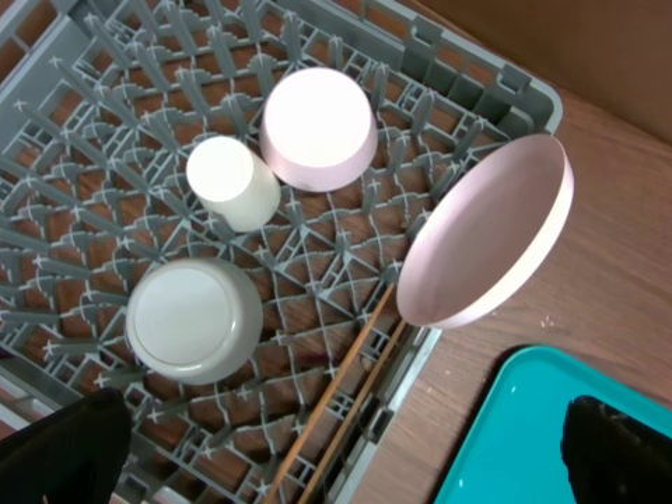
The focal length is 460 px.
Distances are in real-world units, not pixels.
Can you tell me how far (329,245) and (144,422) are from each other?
9.86 inches

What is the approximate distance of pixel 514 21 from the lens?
0.487 m

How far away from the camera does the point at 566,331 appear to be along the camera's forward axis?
0.474m

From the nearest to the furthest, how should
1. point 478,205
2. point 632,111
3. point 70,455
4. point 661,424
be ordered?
point 70,455, point 478,205, point 661,424, point 632,111

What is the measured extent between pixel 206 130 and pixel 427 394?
368 mm

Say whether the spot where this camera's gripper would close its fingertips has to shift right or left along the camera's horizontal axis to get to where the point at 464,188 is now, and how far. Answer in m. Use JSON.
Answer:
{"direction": "right", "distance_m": 0.122}

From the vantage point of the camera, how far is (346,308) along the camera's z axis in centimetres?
46.6

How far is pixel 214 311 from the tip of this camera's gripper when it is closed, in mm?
303

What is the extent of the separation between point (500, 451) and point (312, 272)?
0.859ft

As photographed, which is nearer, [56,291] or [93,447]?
[93,447]

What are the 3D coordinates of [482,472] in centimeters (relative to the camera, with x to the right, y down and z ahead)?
(14.6, 22.0, 44.7)

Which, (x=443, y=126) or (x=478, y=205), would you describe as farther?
(x=443, y=126)

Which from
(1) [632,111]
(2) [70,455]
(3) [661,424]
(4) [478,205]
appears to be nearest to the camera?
(2) [70,455]

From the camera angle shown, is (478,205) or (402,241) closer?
(478,205)

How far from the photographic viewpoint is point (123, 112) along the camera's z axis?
19.07 inches

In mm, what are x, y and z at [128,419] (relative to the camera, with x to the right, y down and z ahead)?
(-44, 35, 97)

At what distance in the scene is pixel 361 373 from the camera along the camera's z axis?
45.4 cm

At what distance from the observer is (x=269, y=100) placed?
418 mm

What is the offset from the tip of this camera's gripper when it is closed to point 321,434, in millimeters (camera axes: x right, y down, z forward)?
(-16, 143, 346)

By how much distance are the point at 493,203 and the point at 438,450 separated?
0.820 ft

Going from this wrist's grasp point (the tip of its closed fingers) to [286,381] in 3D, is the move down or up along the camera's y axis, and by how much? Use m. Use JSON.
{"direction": "down", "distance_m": 0.094}

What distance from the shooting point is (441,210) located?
44.8 centimetres

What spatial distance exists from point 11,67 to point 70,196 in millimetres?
139

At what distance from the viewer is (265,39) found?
20.42 inches

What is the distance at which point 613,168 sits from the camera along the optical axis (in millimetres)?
508

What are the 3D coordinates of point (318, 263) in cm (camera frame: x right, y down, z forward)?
(-1.8, 1.2, 47.3)

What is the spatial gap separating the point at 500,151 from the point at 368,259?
16.6 cm
